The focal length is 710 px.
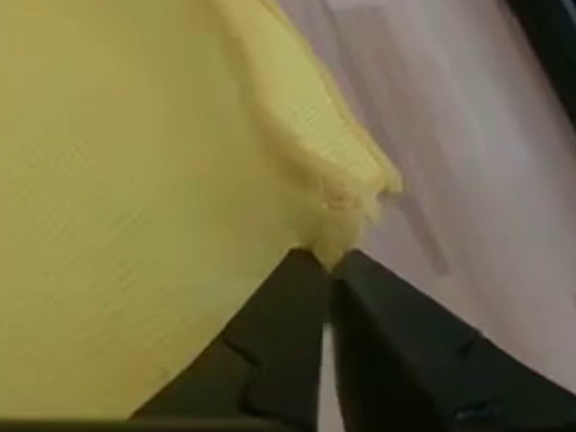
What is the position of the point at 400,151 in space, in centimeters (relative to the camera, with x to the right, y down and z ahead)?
(3.5, -2.0, 22.3)

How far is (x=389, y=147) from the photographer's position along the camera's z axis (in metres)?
0.221

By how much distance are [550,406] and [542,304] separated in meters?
0.182

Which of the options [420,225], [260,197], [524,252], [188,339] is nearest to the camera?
[188,339]

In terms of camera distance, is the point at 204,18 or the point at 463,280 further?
the point at 463,280

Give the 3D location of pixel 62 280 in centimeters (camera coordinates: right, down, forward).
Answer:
(-4.9, 1.4, 15.5)

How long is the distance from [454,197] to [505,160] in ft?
0.105

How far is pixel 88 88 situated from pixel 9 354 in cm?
6.6

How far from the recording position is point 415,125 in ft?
0.756

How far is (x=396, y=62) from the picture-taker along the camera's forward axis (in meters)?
0.236

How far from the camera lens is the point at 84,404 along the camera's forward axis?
5.88 inches

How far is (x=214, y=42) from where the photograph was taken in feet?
0.641

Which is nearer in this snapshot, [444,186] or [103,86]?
[103,86]

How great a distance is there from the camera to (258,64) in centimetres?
19.5

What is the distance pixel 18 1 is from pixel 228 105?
0.196 feet

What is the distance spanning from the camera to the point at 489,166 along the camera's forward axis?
0.799 feet

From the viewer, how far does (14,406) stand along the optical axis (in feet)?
0.466

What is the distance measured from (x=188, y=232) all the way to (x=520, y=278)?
11.6 centimetres

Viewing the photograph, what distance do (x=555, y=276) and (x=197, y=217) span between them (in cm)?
13.1

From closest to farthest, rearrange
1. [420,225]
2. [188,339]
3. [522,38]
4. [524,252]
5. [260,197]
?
1. [188,339]
2. [260,197]
3. [420,225]
4. [524,252]
5. [522,38]

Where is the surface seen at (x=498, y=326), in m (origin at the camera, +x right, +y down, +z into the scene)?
(0.064, 0.033, 0.222)

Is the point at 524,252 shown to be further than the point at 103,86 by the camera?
Yes

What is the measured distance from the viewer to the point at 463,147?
24.0 cm
